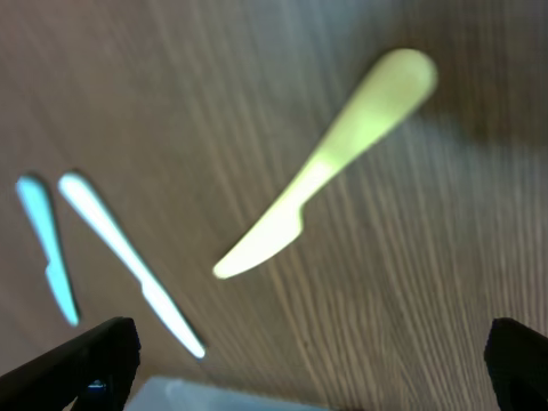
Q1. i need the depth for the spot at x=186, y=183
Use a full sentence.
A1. The spot at x=186, y=183 is at a depth of 0.222 m.

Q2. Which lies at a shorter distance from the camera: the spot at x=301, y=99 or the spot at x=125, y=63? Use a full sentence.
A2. The spot at x=301, y=99 and the spot at x=125, y=63 differ in depth, and the closer of them is the spot at x=301, y=99.

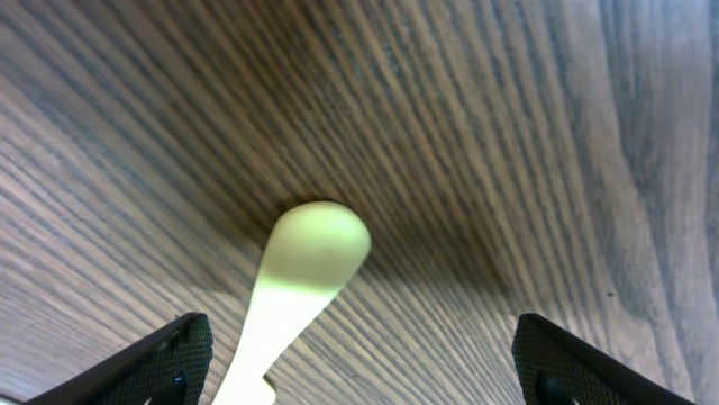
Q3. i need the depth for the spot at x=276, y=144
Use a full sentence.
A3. The spot at x=276, y=144 is at a depth of 0.074 m.

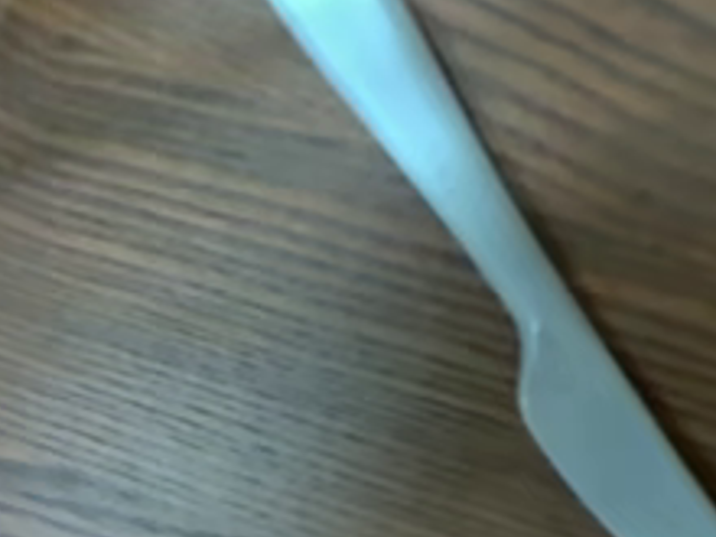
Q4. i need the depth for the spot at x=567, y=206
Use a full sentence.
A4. The spot at x=567, y=206 is at a depth of 0.201 m.

